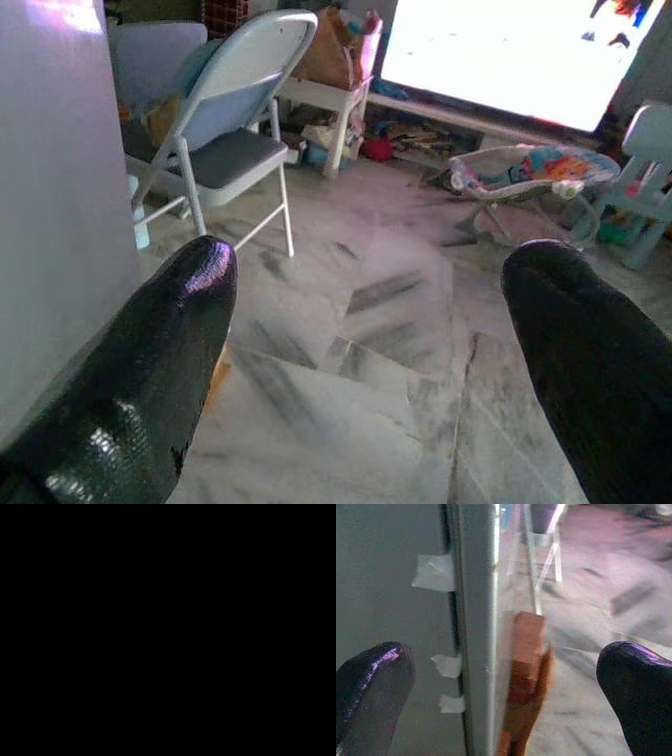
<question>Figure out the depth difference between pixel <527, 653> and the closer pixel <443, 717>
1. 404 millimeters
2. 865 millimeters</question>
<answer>1</answer>
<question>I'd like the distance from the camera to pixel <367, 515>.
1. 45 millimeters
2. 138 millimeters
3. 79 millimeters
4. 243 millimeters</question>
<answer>4</answer>
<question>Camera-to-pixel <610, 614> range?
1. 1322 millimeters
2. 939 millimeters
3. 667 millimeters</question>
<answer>1</answer>
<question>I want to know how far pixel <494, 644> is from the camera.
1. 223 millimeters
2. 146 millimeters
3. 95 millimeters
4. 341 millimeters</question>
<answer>4</answer>
